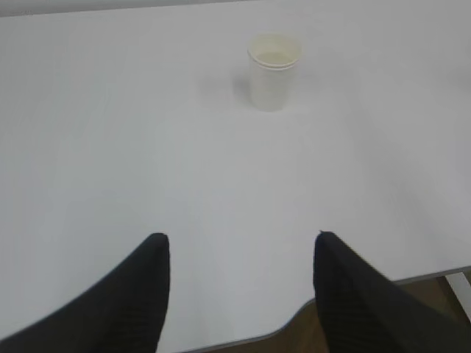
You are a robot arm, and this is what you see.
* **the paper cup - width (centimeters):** 5.6
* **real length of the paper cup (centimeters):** 10.0
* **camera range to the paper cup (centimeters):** 48.1
